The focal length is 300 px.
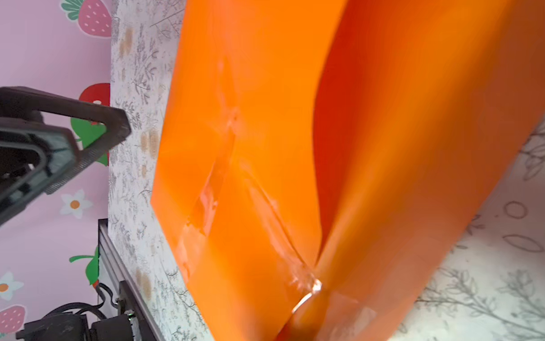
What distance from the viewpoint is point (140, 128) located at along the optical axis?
439mm

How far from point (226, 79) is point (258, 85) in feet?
0.08

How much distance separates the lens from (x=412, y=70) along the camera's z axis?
6.9 centimetres

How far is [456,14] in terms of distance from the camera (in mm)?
65

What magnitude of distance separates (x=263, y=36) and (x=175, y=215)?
3.94 inches

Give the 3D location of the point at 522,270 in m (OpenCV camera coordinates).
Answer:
(0.091, 0.035, 0.115)

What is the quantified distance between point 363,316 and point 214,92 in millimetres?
97

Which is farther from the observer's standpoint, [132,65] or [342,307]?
[132,65]

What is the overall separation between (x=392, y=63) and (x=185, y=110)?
0.10m

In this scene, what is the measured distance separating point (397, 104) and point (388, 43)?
12 millimetres

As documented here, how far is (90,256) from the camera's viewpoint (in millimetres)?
681

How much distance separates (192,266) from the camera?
0.453 feet

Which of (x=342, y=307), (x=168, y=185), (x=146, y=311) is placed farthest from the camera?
(x=146, y=311)

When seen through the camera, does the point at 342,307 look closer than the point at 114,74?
Yes

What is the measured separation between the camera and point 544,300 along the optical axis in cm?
11.0

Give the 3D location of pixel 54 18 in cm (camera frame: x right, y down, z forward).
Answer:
(-39.9, -25.8, 54.6)

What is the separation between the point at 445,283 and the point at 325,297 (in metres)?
0.07

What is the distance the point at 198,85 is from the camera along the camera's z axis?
13.3 cm

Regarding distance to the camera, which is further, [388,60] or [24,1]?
[24,1]

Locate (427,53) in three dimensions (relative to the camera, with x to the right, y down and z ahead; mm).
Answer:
(32, -22, 68)

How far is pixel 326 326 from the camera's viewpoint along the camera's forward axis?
96mm

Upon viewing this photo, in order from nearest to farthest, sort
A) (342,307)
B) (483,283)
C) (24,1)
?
1. (342,307)
2. (483,283)
3. (24,1)

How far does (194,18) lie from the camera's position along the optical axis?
13.0cm
